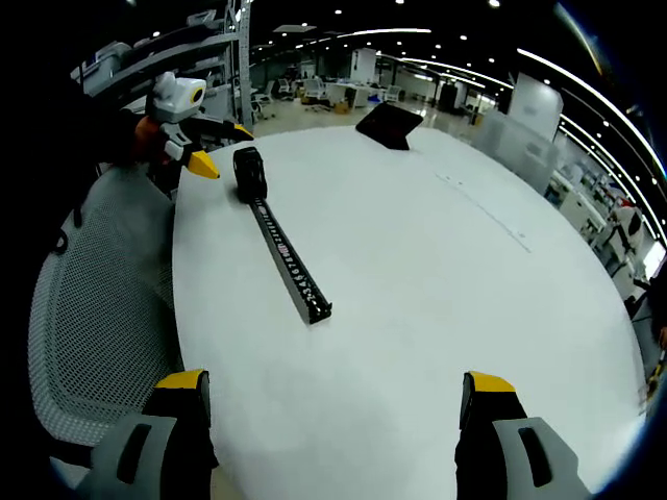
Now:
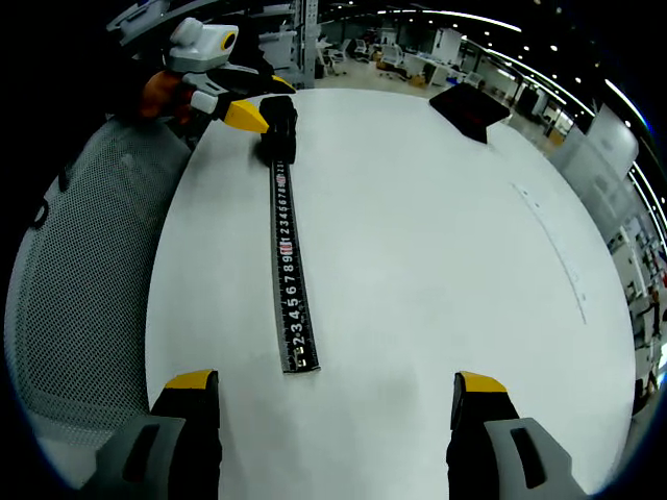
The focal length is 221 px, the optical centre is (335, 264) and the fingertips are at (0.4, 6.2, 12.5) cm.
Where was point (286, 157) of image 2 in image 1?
[260, 195]
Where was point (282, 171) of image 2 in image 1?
[261, 204]
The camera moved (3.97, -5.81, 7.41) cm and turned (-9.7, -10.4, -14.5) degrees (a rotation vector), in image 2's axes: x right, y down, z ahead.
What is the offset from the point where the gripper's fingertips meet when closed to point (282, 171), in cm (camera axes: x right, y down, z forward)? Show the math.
In image 1: (261, 204)
Lens distortion: small
Corrected for the turn = (261, 204) rotated by (9.7, 10.4, 14.5) degrees = (322, 152)
Parallax in x = 322 - 282 = 40 px
Pixels from centre = 322 - 335 = -13 px
Depth = (focal length × move right - pixels from centre × move ahead) / parallax = (221 × 3.97 - (-13) × 7.41) / 40 = (877.37 - (-96.33)) / 40 = 973.7 / 40 = 24.3 cm
Right of the camera ≈ -6.3 cm
Down from the camera ≈ -11.2 cm
From the fingertips = (right, down, depth) - fingertips = (-6.3, -11.2, 24.3) - (0.4, 6.2, 12.5) = (-6.7, -17.4, 11.8) cm
Would the fingertips close on that exact spot? no
